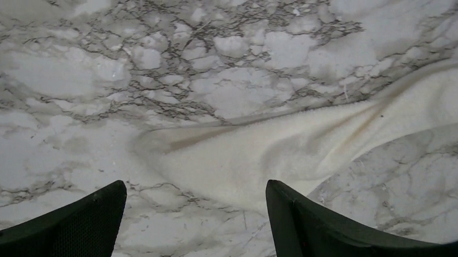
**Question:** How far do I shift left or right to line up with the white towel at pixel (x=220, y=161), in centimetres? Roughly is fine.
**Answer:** 2 centimetres right, roughly.

